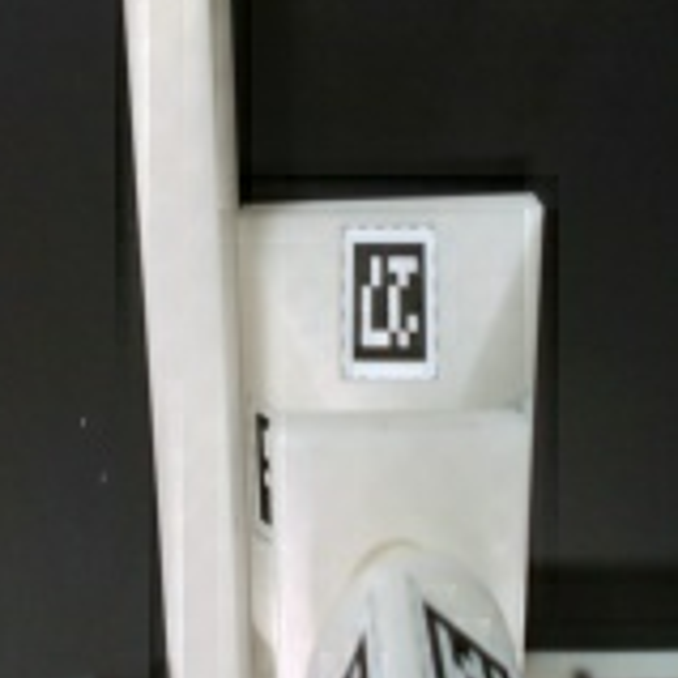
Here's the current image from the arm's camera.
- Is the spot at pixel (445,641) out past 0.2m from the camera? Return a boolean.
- False
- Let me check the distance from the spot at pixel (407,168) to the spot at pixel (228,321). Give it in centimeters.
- About 5.8cm.
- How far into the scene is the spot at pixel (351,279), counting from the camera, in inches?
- About 7.2in.
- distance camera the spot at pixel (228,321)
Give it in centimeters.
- About 17.5cm.
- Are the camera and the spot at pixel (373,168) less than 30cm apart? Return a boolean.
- True
